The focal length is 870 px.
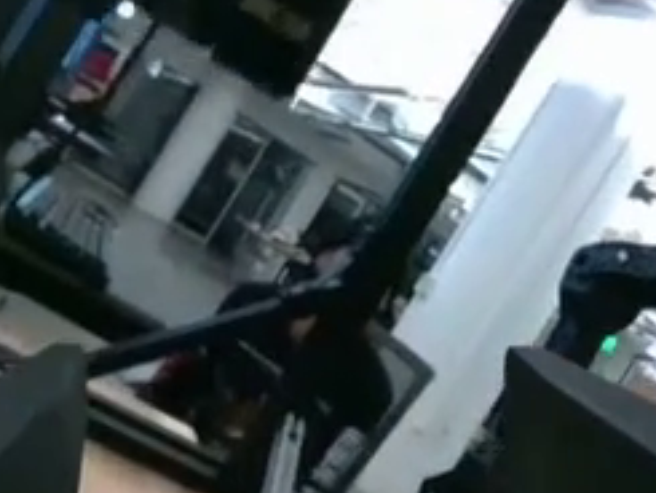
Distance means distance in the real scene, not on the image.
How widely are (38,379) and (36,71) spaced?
0.632 m

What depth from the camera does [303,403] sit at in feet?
2.871

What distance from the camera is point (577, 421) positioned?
0.299 feet

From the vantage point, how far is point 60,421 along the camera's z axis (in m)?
0.088

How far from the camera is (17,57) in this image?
26.04 inches

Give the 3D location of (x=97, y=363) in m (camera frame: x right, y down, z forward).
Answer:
(-0.219, 0.110, 0.802)

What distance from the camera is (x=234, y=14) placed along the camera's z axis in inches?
14.79

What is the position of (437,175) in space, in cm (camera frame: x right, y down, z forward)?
(9.9, -6.6, 82.7)

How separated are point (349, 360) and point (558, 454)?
799 millimetres

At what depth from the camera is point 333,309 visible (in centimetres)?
86.6

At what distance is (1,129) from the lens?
0.679 meters

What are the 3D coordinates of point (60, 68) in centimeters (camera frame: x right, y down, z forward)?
(-21.6, -14.3, 67.3)

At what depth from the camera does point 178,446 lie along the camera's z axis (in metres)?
0.889

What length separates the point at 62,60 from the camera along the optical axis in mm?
672
